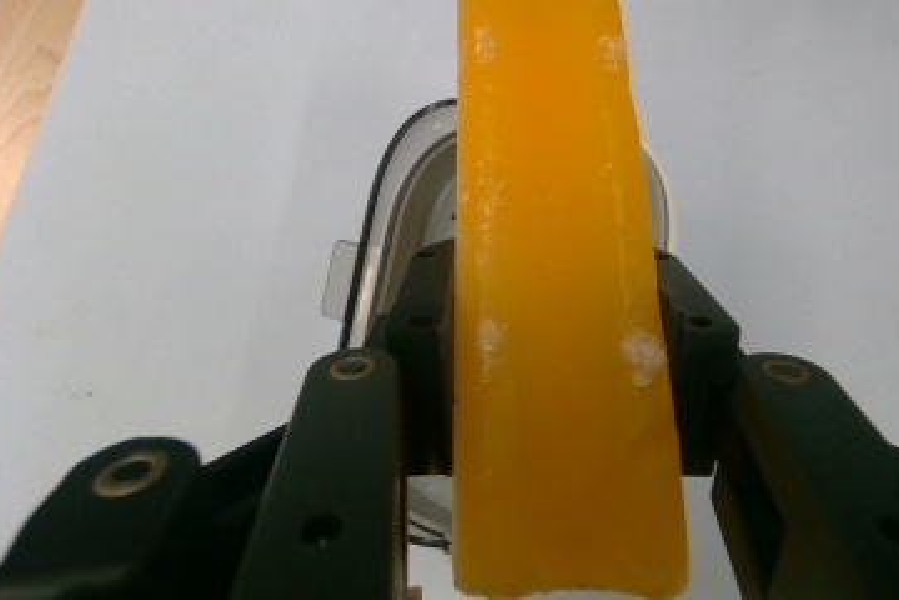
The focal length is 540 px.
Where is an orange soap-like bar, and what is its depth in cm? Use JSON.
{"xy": [570, 518], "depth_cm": 7.8}
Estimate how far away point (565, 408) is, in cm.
8.2
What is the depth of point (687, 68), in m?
0.21
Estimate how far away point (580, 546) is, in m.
0.08
